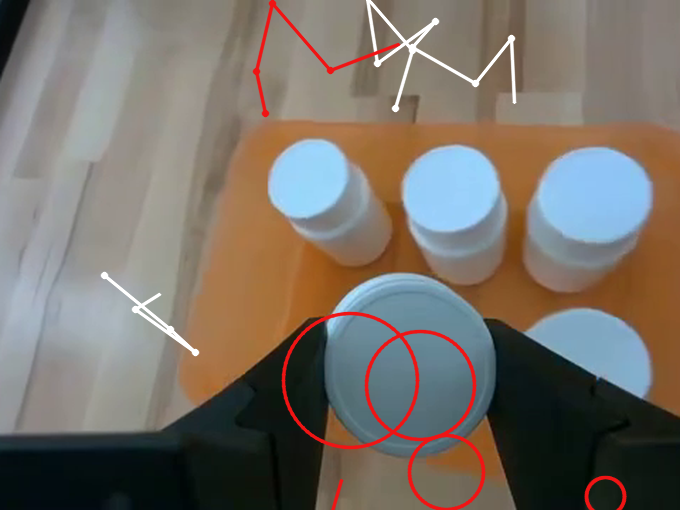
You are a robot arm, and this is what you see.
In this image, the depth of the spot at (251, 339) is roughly 11.0 inches.
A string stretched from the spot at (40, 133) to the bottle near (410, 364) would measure 15.5 inches.
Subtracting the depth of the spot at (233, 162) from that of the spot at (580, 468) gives -9.9 inches.
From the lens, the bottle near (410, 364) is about 4.1 inches away.
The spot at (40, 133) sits 14.9 inches from the camera.
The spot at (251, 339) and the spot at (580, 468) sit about 9.3 inches from each other.
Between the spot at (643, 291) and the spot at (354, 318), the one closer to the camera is the spot at (354, 318).
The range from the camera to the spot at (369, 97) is 11.5 inches.
